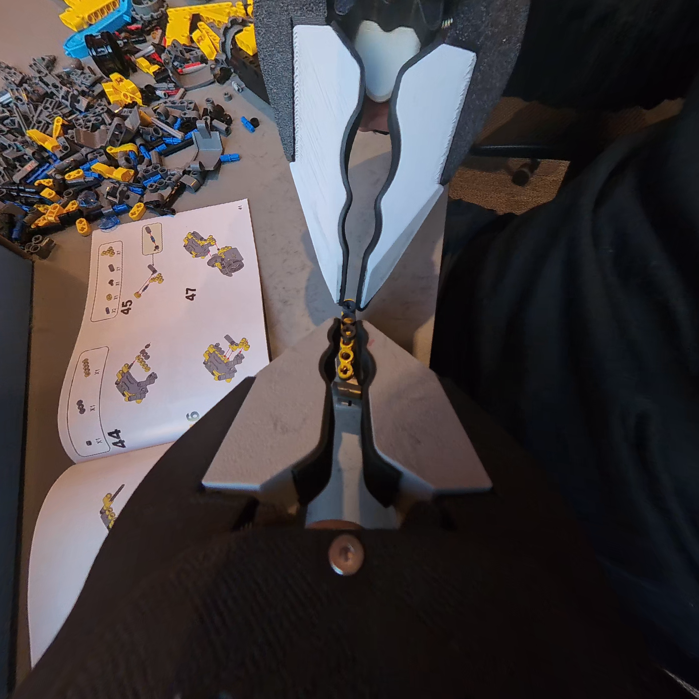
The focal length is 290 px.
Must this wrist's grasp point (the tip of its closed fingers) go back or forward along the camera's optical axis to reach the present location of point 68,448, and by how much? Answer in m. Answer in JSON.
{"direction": "forward", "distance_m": 0.021}

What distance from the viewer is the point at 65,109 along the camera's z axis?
27.4cm

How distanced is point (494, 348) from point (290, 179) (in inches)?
8.32

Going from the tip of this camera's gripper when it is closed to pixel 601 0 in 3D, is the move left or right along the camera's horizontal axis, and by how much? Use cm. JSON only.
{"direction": "right", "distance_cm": 16.6}

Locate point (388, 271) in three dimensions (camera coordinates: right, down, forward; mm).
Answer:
(19, -38, 142)

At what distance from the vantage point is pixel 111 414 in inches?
6.85

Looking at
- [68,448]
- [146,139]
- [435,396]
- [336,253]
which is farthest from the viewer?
[146,139]

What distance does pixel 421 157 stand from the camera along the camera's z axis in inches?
4.56

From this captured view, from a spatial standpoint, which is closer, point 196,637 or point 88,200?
point 196,637

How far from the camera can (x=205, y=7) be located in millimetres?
320

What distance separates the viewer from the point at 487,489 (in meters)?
0.064

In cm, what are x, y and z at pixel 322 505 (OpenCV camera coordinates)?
(-1.6, 9.0, 16.8)

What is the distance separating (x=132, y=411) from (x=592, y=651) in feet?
0.693

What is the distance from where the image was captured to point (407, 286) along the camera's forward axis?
21.2cm

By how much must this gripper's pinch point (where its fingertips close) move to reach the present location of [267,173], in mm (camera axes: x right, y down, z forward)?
(-70, -136, 100)

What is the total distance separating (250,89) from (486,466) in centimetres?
36.0

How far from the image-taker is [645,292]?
0.134 meters

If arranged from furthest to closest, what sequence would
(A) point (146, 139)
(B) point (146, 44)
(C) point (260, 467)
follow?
(B) point (146, 44)
(A) point (146, 139)
(C) point (260, 467)

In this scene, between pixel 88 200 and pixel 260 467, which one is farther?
pixel 88 200

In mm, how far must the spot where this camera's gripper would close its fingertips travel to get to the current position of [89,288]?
206

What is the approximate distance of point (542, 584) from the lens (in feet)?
0.156

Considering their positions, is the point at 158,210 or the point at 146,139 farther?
the point at 146,139

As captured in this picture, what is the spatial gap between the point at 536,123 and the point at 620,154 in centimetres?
17.8

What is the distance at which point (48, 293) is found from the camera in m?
0.219

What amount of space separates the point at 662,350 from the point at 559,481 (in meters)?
0.077

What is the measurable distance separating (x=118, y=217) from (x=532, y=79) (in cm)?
35.7

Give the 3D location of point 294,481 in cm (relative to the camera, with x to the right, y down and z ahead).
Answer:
(-1.3, 3.0, 6.7)
